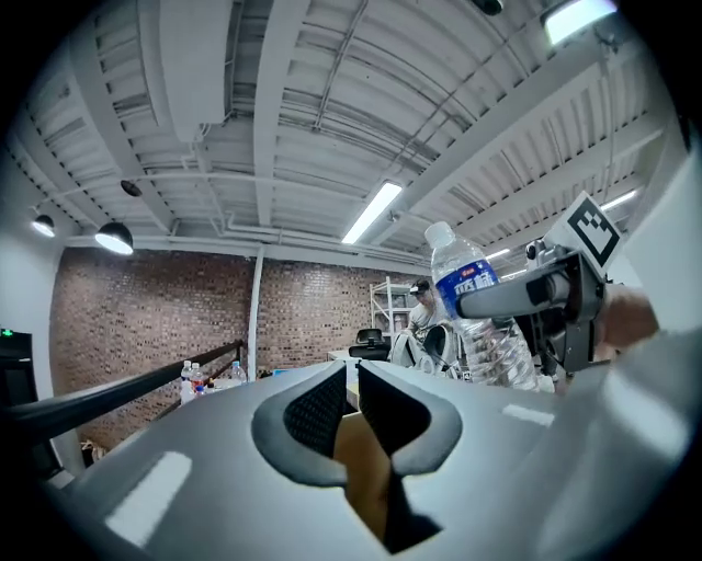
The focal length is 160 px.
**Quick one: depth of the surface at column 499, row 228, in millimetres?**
Roughly 2838 millimetres

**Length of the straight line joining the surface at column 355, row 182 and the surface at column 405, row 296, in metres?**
Roughly 2.557 metres

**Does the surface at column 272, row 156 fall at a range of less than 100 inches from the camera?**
Yes

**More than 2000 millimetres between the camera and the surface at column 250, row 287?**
Yes

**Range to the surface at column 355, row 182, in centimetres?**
Roughly 196.0 centimetres

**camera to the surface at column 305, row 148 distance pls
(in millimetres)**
Roughly 1449 millimetres

